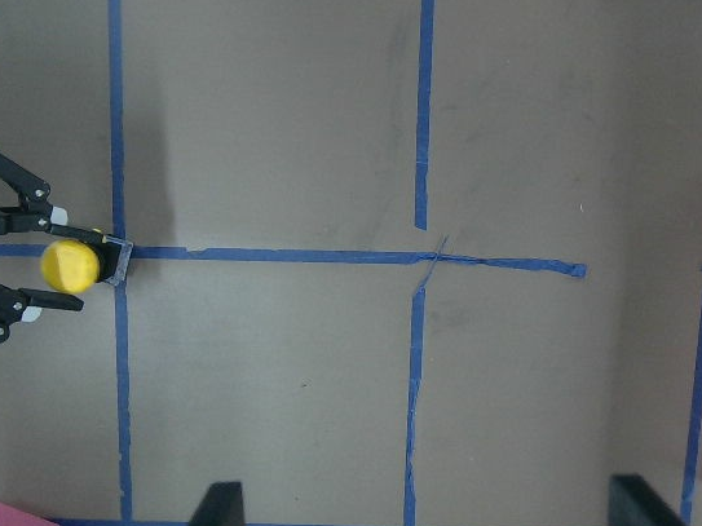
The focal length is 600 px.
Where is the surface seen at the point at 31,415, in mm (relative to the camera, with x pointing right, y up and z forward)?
(-268, -128, 511)

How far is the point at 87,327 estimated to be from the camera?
0.500 m

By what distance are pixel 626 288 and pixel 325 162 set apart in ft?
0.860

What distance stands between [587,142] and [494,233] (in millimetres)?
100

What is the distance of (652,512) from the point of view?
12.1cm

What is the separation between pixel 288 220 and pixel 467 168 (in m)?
0.147

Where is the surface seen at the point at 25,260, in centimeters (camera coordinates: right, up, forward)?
(-26.3, 0.2, 49.6)

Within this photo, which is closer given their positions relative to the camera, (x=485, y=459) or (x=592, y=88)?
(x=592, y=88)

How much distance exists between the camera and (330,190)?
478mm

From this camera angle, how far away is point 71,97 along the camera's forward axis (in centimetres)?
47.9

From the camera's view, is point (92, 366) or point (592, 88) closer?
point (592, 88)

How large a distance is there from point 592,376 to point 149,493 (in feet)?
1.265

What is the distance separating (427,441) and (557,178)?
0.239m

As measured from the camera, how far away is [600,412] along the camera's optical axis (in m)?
0.487

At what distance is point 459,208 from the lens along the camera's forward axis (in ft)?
1.557

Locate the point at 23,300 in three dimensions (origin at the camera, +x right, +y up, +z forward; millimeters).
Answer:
(-208, -24, 390)

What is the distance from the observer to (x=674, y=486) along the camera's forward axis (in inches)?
19.33

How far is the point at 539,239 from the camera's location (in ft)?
1.555

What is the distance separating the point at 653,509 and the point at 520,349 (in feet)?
1.217

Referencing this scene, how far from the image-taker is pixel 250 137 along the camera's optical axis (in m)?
0.476

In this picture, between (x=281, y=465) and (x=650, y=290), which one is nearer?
(x=650, y=290)
